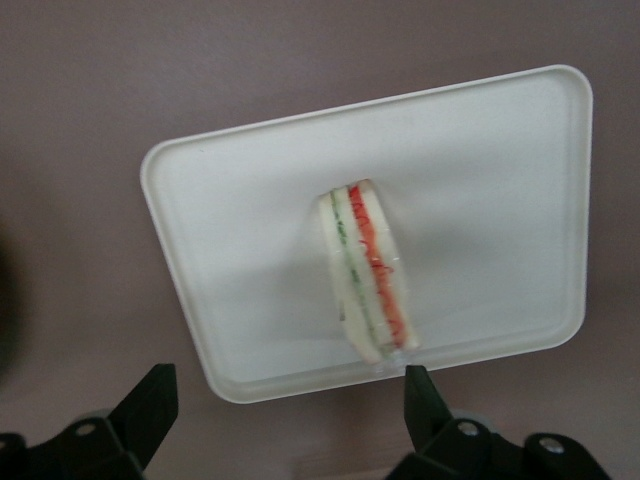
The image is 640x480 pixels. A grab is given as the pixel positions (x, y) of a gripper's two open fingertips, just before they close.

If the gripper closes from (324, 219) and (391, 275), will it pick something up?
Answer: No

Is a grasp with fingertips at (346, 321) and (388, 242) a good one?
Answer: No

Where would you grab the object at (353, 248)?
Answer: [[320, 283], [409, 260]]

